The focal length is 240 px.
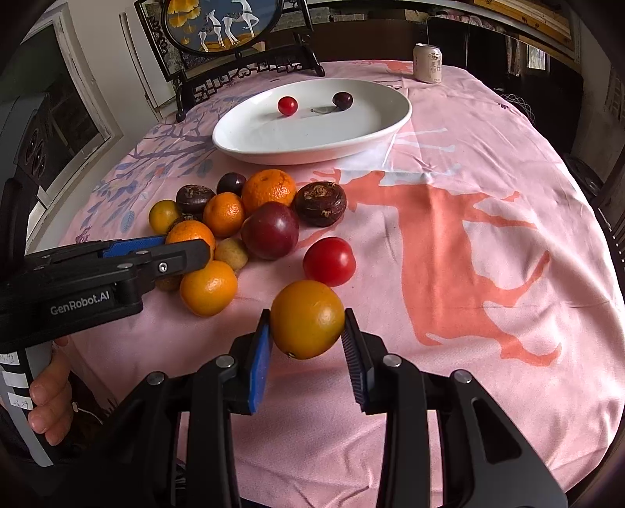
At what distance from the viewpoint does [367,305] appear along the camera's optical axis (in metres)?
0.14

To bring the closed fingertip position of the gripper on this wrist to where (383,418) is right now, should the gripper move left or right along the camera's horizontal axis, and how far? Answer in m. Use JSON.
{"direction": "right", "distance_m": 0.036}

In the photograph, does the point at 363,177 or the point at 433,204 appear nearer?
the point at 433,204

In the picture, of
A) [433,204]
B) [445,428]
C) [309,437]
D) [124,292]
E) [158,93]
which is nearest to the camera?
[445,428]

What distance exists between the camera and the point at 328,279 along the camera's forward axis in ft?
0.46

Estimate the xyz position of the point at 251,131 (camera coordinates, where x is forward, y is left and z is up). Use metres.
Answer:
(0.296, 0.080, 0.171)

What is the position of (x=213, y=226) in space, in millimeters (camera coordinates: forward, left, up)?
(181, 77, 23)

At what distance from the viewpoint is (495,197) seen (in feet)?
0.55

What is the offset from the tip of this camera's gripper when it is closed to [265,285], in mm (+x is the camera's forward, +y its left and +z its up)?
(34, 31, 16)

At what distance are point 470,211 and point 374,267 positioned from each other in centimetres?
9.6

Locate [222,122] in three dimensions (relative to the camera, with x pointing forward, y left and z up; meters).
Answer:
(0.281, 0.120, 0.184)

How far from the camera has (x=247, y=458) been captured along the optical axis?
90 millimetres

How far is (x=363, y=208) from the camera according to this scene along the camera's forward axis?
0.19 m

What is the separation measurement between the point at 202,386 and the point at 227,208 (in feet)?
0.47

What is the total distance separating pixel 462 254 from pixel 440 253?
1.7 cm

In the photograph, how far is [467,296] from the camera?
128 millimetres

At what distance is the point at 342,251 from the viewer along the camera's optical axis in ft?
0.46

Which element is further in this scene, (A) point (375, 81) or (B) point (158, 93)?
(B) point (158, 93)

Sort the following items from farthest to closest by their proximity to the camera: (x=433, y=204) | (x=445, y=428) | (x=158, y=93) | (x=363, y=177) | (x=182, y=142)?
(x=158, y=93) > (x=182, y=142) > (x=363, y=177) > (x=433, y=204) > (x=445, y=428)

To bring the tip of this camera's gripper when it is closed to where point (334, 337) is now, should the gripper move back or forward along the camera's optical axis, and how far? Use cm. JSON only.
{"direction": "back", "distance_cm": 2.8}

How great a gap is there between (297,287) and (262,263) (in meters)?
0.07

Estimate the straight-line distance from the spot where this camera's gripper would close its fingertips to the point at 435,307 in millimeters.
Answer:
77

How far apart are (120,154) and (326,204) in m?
1.43

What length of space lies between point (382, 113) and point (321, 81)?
0.14 metres

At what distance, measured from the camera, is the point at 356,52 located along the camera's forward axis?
2.622ft

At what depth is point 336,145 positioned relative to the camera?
187 millimetres

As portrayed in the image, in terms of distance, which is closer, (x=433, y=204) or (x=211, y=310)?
(x=211, y=310)
